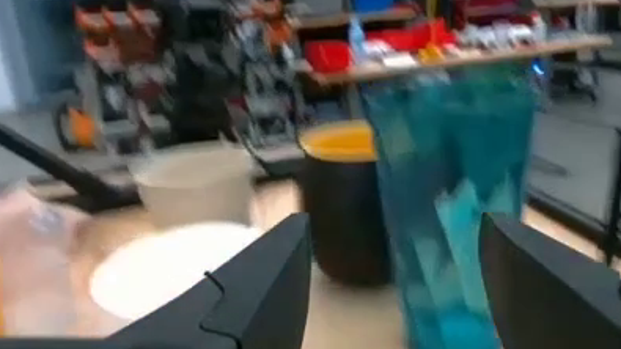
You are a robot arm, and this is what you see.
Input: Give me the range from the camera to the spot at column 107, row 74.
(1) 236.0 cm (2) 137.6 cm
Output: (1) 236.0 cm
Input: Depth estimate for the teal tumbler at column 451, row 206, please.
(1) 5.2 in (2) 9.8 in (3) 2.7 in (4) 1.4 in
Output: (2) 9.8 in
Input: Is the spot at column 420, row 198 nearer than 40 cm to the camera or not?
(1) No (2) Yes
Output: (2) Yes
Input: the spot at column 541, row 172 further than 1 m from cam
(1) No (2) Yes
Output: (2) Yes
